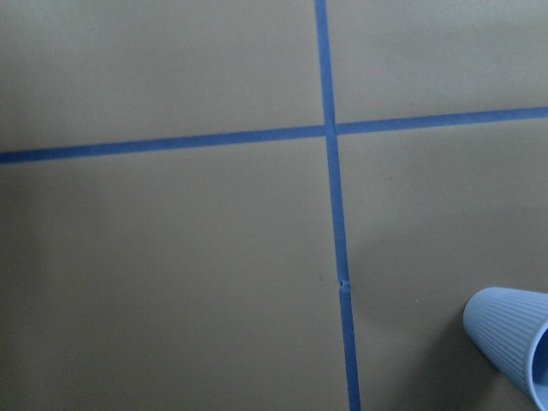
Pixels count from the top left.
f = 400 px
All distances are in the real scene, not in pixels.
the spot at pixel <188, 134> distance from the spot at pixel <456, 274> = 10 inches
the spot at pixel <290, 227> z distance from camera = 13 inches
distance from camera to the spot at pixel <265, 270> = 13 inches
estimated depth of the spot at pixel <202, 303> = 13 inches
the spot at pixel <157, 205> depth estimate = 13 inches
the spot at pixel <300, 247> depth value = 13 inches
